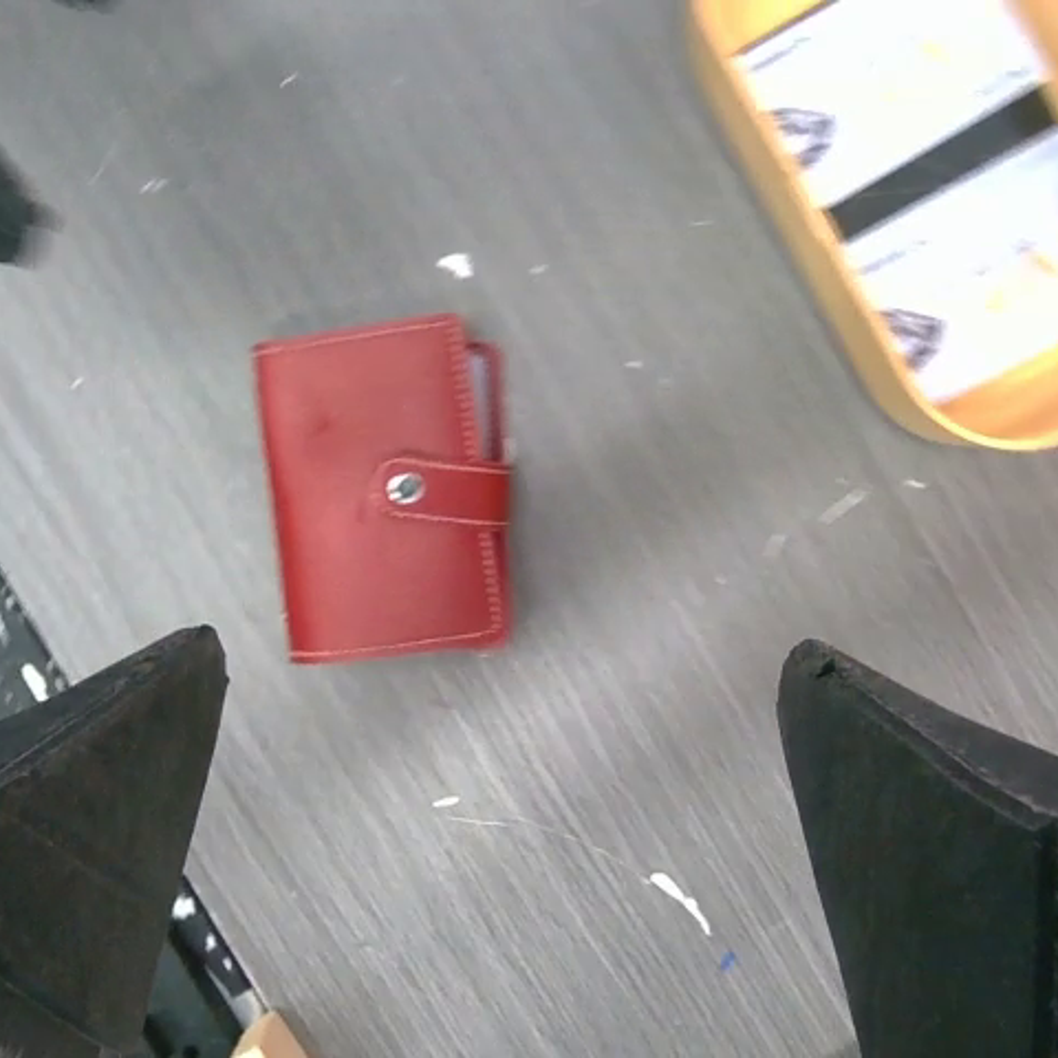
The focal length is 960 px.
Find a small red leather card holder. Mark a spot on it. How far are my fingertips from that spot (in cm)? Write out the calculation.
Where the fingertips would meet: pixel (495, 656), depth ≈ 14.9 cm
Small red leather card holder: pixel (380, 395), depth ≈ 29.9 cm
Forward = object depth - fingertip depth = 29.9 - 14.9 = 15.0 cm
Right of the fingertips ≈ -3.9 cm
Down from the fingertips ≈ -6.4 cm
Straight-line distance = √(forward² + right² + down²) = √(15.0² + (-3.9)² + (-6.4)²) = 16.8 cm
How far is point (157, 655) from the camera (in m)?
0.132
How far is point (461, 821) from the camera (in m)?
0.336
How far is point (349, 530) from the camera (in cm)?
30.3
